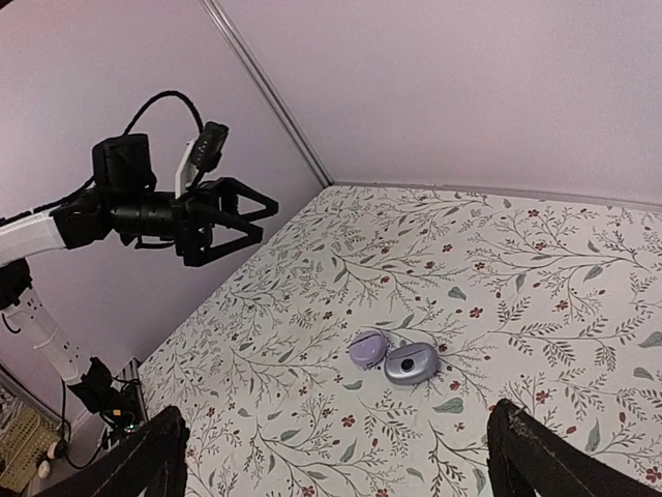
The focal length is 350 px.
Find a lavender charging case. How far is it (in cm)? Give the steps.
Pixel: (368, 346)
Edges: (367, 331), (367, 367)
Span in the image = 367 - 331 = 36 px
True span ≈ 4.6 cm
Depth = focal length × true span / span in the image = 350 × 4.6 / 36 = 44.7 cm
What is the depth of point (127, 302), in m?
0.78
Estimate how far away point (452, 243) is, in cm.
52.1
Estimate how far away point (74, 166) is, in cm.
65.3
